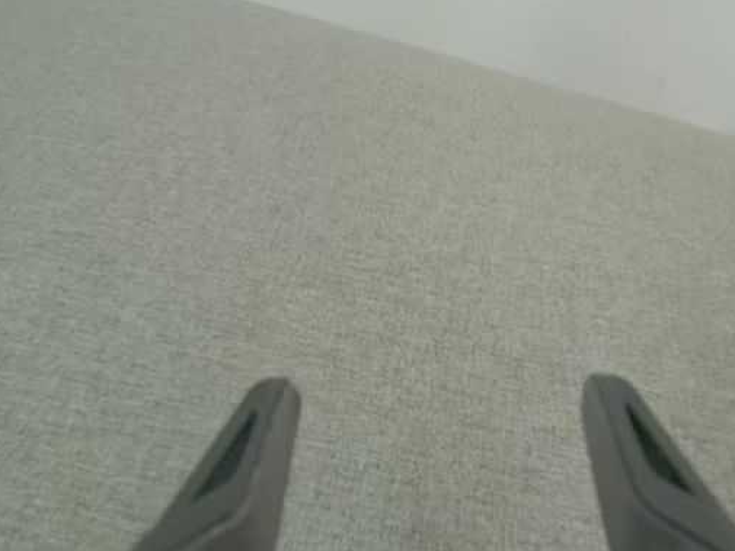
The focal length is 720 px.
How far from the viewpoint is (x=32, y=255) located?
210 mm

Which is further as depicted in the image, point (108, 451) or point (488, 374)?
point (488, 374)

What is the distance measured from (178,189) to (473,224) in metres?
0.10

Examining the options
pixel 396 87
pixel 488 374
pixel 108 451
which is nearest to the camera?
pixel 108 451

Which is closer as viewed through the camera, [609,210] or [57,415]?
[57,415]

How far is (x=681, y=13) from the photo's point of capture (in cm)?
59.0

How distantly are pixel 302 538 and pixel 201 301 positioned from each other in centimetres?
7.6

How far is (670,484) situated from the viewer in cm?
7.8

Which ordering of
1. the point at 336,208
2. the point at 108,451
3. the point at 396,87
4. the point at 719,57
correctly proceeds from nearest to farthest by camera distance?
1. the point at 108,451
2. the point at 336,208
3. the point at 396,87
4. the point at 719,57

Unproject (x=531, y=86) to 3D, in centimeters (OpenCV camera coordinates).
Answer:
(8.6, -10.0, 37.2)

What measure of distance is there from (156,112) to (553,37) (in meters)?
0.45

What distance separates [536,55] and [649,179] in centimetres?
37.0

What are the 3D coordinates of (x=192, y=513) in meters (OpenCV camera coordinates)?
(-0.019, 0.026, 0.080)

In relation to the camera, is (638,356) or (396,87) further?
(396,87)

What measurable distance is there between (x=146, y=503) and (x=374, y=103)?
0.664ft

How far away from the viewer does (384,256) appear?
22.9cm

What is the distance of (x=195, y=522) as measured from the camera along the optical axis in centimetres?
7.8

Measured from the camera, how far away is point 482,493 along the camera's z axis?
172 millimetres

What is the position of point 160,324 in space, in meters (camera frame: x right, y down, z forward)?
(-0.056, 0.013, 0.198)

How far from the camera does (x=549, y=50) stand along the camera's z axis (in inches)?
24.79

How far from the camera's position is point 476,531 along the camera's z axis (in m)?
0.17

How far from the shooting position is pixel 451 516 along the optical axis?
0.17 meters
